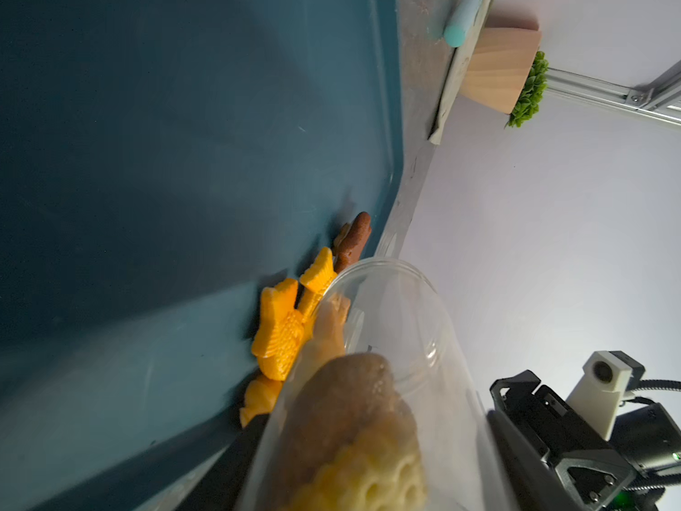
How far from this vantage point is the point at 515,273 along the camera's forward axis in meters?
0.701

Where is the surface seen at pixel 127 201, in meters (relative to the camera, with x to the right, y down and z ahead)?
(-0.049, -0.012, 0.077)

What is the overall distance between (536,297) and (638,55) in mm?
471

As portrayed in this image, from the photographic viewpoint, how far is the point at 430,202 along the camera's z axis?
742 millimetres

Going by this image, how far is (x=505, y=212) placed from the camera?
69.3 cm

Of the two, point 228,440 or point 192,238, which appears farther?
point 228,440

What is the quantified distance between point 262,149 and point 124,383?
0.081 meters

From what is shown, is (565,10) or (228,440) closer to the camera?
(228,440)

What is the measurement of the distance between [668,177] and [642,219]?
93 millimetres

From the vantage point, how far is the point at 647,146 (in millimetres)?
589

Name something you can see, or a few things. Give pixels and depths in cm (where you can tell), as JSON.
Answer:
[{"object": "teal tray", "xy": [119, 178], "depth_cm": 7.3}, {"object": "jar", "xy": [401, 319]}]

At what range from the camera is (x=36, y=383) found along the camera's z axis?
0.074m

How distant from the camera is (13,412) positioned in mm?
72

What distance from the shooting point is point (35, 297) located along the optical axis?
2.65 inches

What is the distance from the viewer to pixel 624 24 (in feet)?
1.441

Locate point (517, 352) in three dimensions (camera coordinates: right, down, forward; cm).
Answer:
(44.3, 22.7, 72.0)

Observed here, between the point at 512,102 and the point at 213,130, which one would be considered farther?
the point at 512,102

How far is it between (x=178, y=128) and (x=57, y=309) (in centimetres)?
4.7
